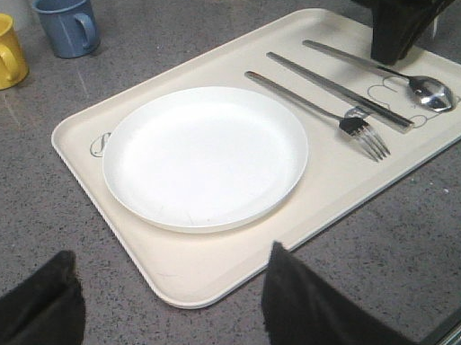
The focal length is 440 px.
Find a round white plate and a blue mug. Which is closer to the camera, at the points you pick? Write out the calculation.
Round white plate: at (203, 159), depth ≈ 40.8 cm
Blue mug: at (63, 9), depth ≈ 53.2 cm
Comparison: 40.8 < 53.2
Closer: round white plate
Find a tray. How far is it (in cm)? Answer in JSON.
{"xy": [190, 269], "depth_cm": 33.1}
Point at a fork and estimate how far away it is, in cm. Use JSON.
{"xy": [354, 126], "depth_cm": 39.4}
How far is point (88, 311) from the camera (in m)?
0.318
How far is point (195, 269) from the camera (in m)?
0.330
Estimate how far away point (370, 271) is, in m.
0.311
